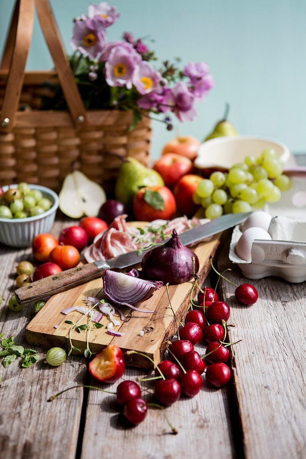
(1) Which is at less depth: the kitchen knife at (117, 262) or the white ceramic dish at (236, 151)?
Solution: Of the two, the kitchen knife at (117, 262) and the white ceramic dish at (236, 151), the one nearest the camera is the kitchen knife.
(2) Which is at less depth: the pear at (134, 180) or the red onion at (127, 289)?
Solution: Of the two, the pear at (134, 180) and the red onion at (127, 289), the one nearest the camera is the red onion.
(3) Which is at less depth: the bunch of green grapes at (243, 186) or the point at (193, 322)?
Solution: Of the two, the bunch of green grapes at (243, 186) and the point at (193, 322), the one nearest the camera is the point at (193, 322).
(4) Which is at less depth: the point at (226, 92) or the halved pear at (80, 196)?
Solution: Of the two, the point at (226, 92) and the halved pear at (80, 196), the one nearest the camera is the halved pear at (80, 196).
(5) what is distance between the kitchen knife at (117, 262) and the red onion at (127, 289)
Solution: The actual distance between the kitchen knife at (117, 262) and the red onion at (127, 289) is close to 6.7 cm.
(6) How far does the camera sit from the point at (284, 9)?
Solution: The point at (284, 9) appears at a camera distance of 112.3 cm.
